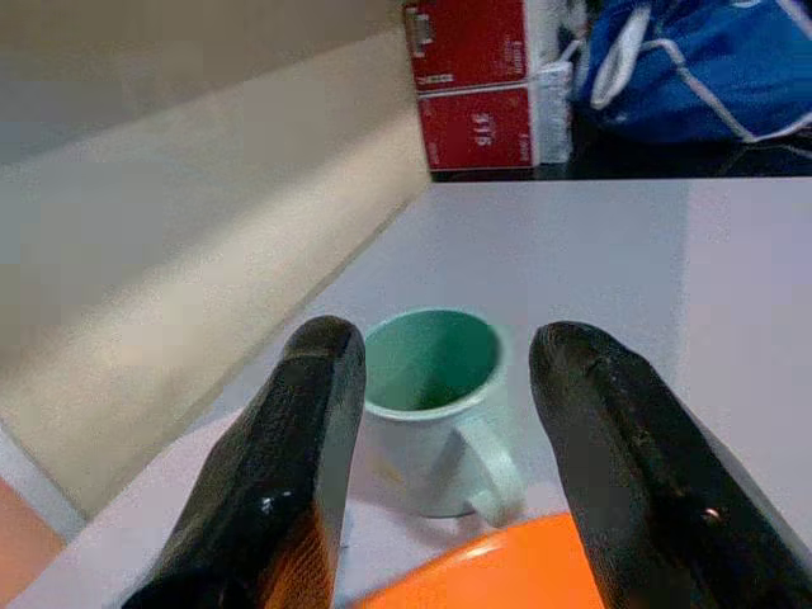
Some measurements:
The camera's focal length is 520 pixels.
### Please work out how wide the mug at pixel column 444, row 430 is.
2.7 inches

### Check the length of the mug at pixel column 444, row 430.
4.1 inches

